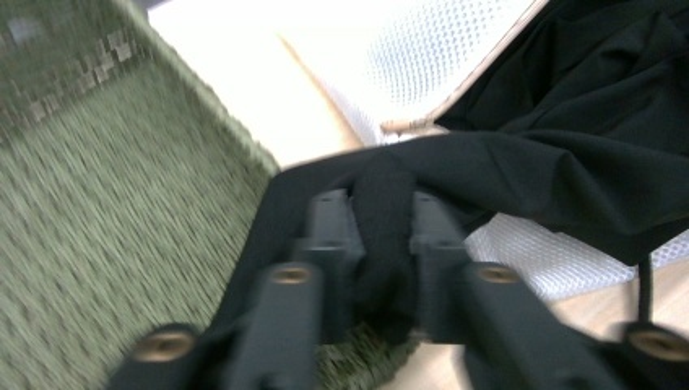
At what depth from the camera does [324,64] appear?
31.9 centimetres

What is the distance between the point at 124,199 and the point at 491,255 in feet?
0.898

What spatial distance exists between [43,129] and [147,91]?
9.5 cm

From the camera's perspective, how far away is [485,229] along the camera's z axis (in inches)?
9.00

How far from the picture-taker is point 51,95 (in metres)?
0.306

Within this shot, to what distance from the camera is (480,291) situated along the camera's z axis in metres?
0.063

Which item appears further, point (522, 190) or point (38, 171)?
point (38, 171)

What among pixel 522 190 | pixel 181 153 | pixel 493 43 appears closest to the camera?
pixel 522 190

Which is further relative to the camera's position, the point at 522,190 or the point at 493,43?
the point at 493,43

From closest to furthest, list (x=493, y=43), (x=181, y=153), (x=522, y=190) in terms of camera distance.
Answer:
(x=522, y=190), (x=493, y=43), (x=181, y=153)

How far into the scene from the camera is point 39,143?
305 millimetres

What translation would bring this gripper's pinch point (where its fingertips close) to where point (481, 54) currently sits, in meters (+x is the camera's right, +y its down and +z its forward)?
(0.075, -0.094, 0.103)

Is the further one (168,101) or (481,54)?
(168,101)

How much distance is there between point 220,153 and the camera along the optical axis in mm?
285

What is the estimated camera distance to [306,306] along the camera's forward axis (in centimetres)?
6.2

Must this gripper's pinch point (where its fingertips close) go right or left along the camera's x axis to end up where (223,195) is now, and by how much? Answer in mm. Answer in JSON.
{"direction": "left", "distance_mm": 102}

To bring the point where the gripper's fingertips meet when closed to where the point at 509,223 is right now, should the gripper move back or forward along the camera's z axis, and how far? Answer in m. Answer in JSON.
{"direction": "forward", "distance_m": 0.115}

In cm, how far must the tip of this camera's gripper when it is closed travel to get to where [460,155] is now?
4.5

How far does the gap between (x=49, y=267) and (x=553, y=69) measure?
39.9 centimetres

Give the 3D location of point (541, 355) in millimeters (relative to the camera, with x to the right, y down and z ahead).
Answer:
(28, 22, 49)

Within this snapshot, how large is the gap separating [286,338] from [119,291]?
24.1cm

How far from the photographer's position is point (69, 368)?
22.2cm

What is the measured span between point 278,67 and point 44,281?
0.250 meters

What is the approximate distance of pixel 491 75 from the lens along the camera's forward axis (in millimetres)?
265

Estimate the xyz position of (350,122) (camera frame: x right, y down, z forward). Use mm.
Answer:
(4, -59, 289)

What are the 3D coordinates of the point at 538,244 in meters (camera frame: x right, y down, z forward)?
(0.123, 0.031, 0.222)

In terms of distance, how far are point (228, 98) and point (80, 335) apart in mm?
212
